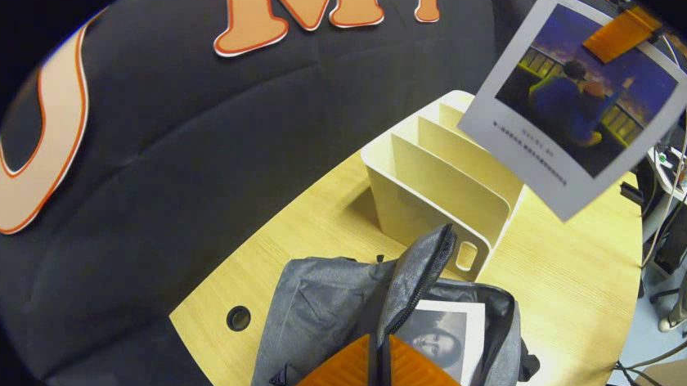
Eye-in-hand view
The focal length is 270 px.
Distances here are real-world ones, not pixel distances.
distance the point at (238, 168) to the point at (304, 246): 216 mm
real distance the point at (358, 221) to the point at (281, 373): 359 mm
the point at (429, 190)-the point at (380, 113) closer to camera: the point at (429, 190)
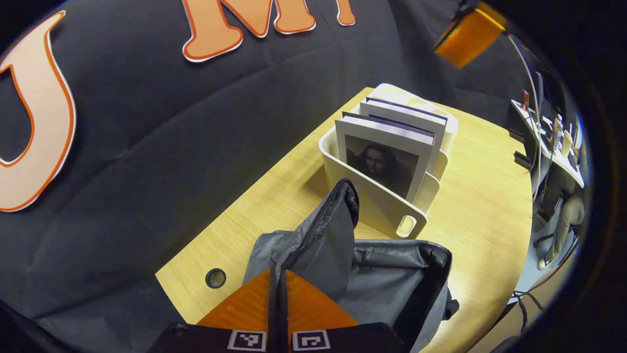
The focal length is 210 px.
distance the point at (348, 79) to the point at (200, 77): 589 mm
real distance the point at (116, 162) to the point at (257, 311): 315 mm
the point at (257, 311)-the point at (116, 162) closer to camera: the point at (257, 311)
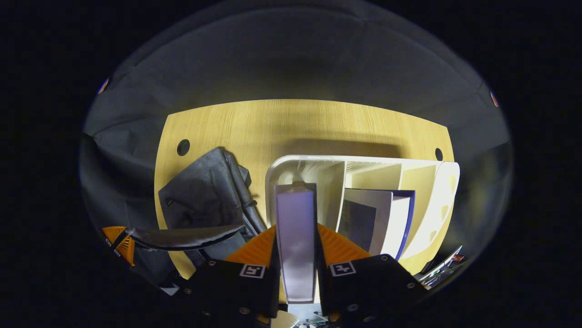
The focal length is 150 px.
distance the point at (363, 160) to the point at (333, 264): 125 mm
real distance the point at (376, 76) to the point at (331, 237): 302 mm
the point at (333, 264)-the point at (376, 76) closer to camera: the point at (333, 264)
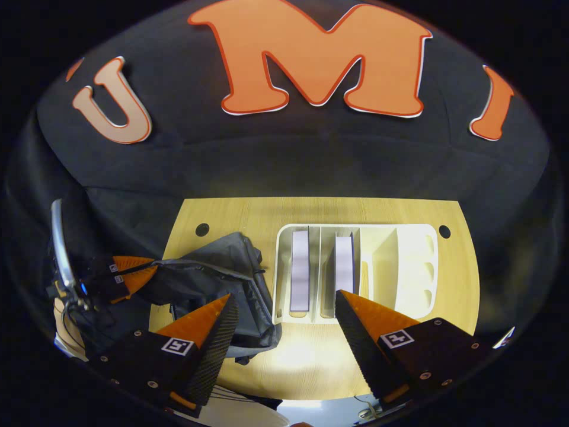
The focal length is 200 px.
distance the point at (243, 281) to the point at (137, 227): 730 mm
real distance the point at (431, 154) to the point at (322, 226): 340 mm
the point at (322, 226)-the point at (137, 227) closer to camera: the point at (322, 226)
